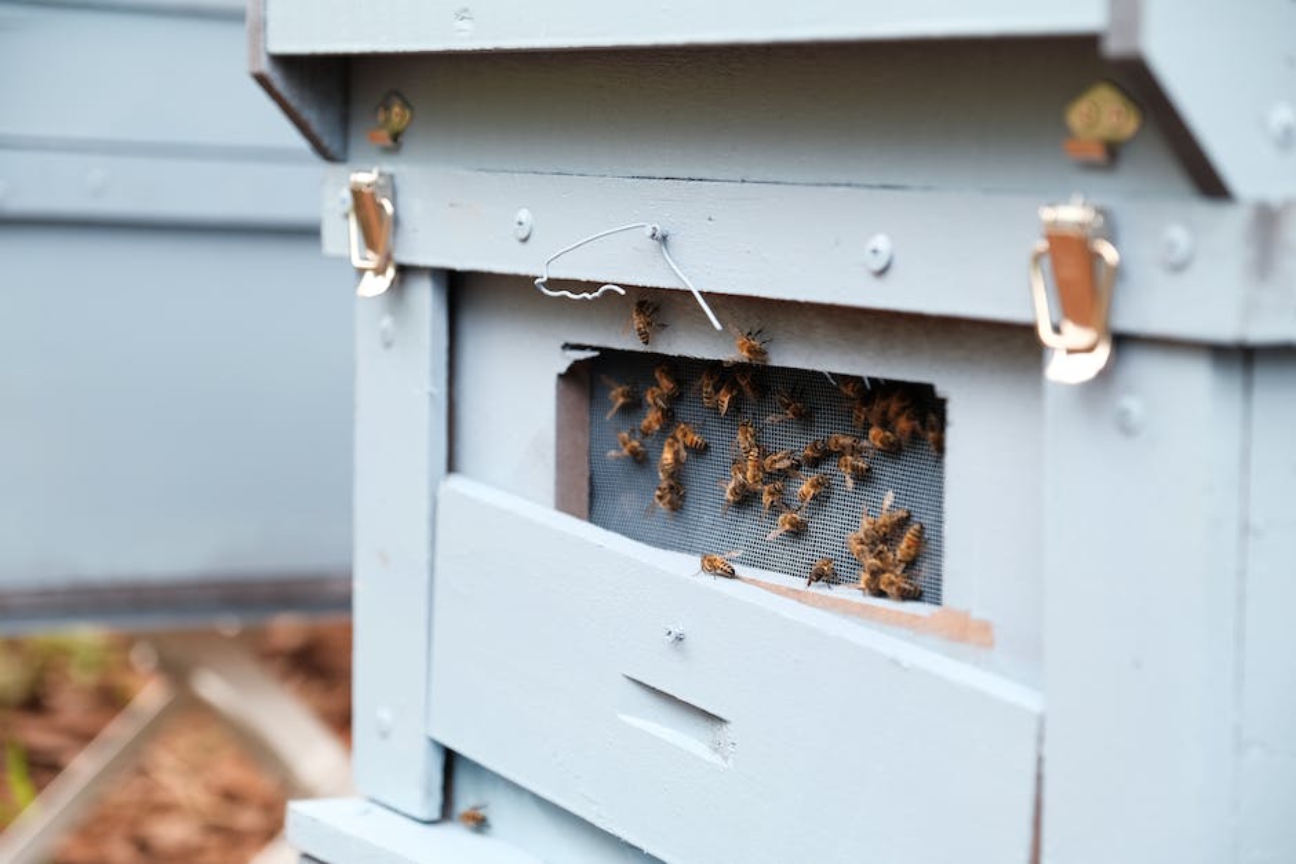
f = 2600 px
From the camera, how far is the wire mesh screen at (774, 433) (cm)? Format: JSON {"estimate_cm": 91.5}
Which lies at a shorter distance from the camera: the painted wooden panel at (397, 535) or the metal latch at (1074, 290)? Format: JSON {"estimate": "metal latch"}
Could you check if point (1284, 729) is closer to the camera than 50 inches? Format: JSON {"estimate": true}
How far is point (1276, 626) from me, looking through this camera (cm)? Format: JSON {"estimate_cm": 75.2}
